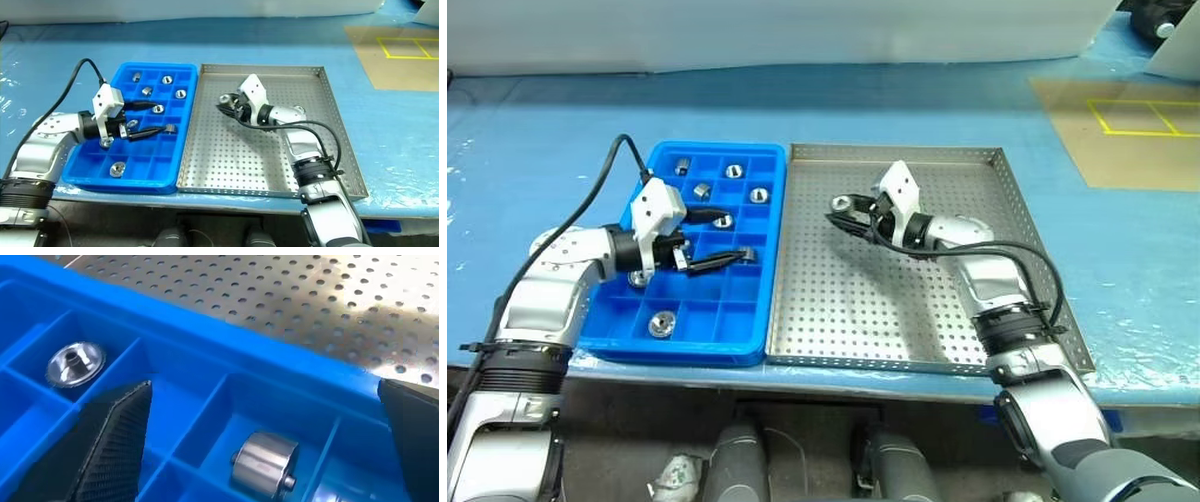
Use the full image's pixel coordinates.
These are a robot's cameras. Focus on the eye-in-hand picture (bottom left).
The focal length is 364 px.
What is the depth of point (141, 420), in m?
0.10
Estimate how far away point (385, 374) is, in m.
0.22
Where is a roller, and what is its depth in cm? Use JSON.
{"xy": [263, 464], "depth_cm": 14.8}
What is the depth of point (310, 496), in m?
0.15
